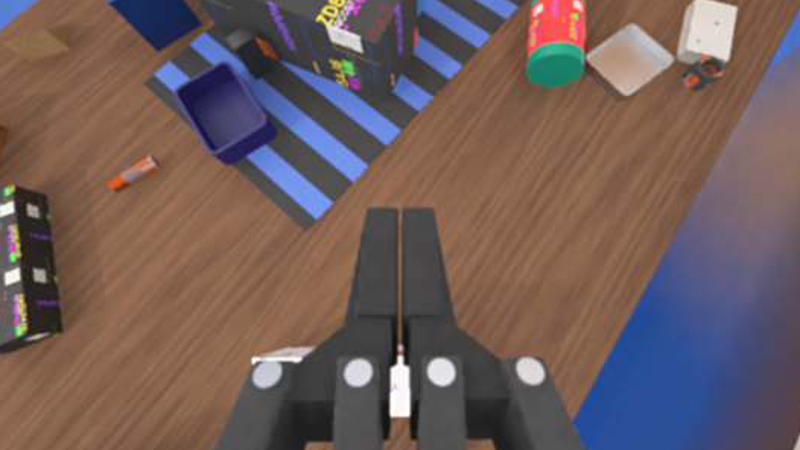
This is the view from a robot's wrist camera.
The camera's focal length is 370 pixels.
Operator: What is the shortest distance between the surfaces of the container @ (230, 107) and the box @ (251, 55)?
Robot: around 0.011 meters
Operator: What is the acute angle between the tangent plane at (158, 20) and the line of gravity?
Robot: around 0°
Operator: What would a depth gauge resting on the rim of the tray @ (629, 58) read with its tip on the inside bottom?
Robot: around 0.012 meters
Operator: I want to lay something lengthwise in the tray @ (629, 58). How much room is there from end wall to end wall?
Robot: around 0.075 meters
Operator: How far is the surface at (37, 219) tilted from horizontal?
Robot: around 90°
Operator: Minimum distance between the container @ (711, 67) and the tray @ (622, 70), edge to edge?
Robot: around 0.019 meters
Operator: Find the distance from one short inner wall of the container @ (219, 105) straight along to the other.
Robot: around 0.091 meters
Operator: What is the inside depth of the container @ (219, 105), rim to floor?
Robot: around 0.027 meters
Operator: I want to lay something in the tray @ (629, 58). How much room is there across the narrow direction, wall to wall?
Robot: around 0.062 meters
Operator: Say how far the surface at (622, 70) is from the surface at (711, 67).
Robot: around 0.091 meters
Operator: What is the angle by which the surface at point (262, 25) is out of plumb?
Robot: around 0°
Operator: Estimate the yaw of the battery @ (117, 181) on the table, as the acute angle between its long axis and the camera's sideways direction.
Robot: around 35°
